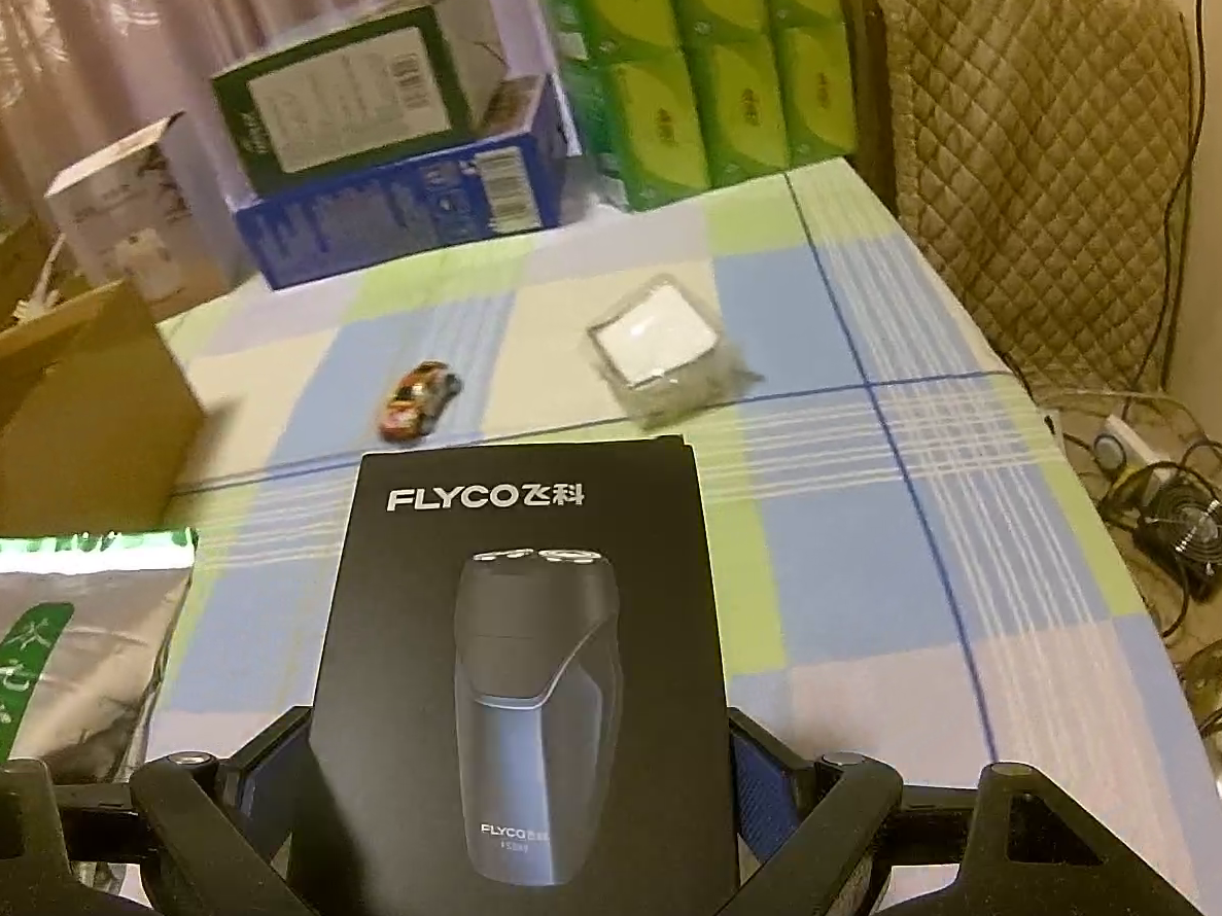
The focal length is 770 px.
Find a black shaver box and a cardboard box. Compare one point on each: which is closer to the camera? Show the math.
Black shaver box: pixel (519, 717), depth: about 12.3 cm
Cardboard box: pixel (405, 81), depth: about 52.6 cm
Depths: 12.3 < 52.6
Answer: black shaver box
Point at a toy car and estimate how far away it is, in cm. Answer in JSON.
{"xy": [427, 388], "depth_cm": 46.1}
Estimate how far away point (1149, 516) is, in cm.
58.7
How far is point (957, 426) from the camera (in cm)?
35.0
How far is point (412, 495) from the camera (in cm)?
15.3
